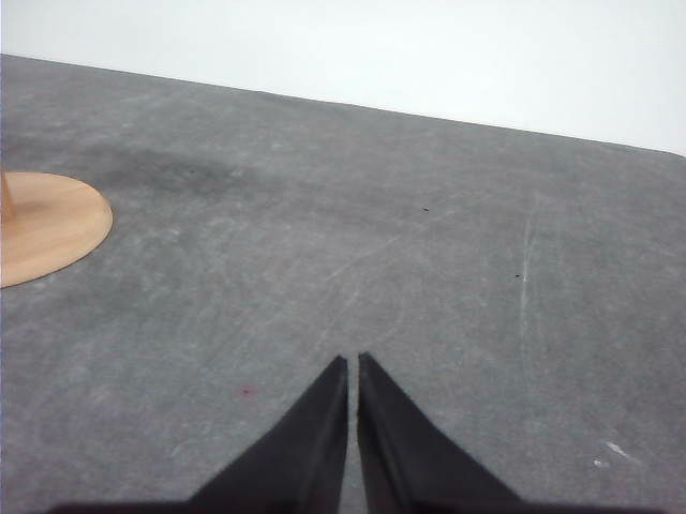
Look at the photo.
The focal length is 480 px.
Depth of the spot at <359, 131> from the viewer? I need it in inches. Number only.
24.4
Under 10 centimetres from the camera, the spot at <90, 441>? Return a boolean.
false
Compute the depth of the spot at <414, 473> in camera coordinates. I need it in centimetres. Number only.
7.3
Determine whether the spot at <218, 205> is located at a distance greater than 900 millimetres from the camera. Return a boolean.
false
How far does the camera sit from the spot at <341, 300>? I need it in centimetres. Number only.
33.0
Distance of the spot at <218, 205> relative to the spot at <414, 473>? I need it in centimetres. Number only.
37.6
